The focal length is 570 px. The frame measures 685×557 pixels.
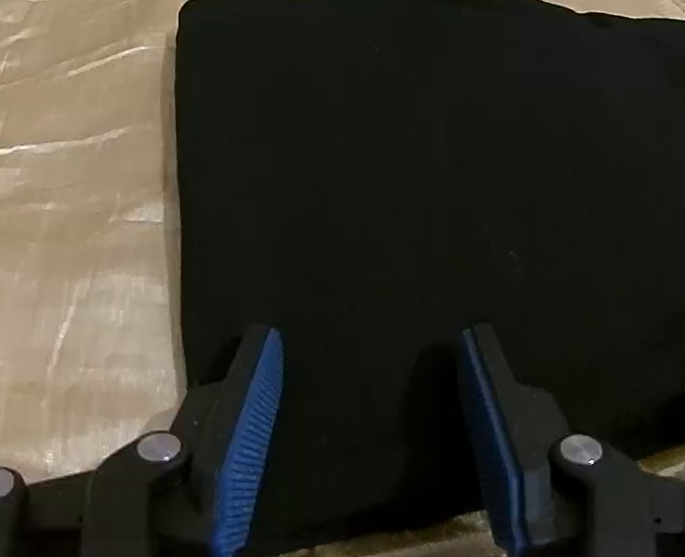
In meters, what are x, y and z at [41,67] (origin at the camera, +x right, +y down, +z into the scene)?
(-0.134, -0.087, 0.210)

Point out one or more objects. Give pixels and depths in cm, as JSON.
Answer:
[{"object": "black pants", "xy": [513, 186], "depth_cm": 15.9}]

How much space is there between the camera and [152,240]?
153 mm

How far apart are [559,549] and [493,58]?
6.97 inches

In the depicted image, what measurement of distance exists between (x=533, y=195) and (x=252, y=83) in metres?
0.097

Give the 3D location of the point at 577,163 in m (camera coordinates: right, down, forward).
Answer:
(0.075, -0.035, 0.166)

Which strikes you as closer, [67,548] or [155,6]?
[67,548]

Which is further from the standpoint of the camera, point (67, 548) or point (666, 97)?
point (666, 97)

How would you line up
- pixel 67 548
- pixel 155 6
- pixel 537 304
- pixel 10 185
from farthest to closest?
pixel 155 6 → pixel 10 185 → pixel 537 304 → pixel 67 548

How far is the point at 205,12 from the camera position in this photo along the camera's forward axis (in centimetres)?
19.9

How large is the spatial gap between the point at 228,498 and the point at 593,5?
1.026ft

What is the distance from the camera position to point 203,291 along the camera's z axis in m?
0.133

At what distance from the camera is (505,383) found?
98 millimetres

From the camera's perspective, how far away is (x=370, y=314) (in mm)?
133

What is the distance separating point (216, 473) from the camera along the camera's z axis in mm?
81

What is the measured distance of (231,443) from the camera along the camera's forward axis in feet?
0.290

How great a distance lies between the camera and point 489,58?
0.194 meters
